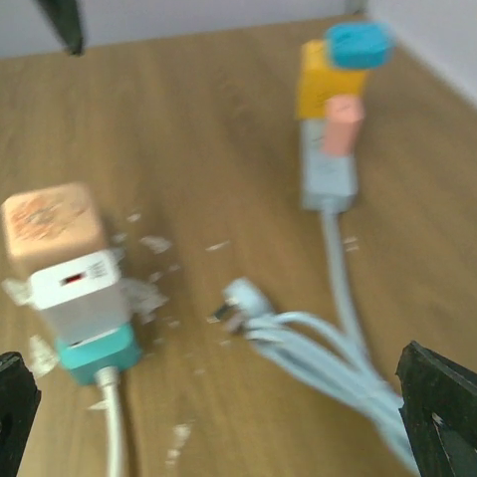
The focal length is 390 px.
Someone directly behind the camera, looking where it looks, wants to face the strip. Should they turn right or left?
right

Which gripper side, left or right, should face away from the strip for a sideways push, as the camera sees it?
left

Suppose the image is mirrored top-to-bottom; is the yellow plug at <330, 88> then positioned lower in it than the strip?
yes

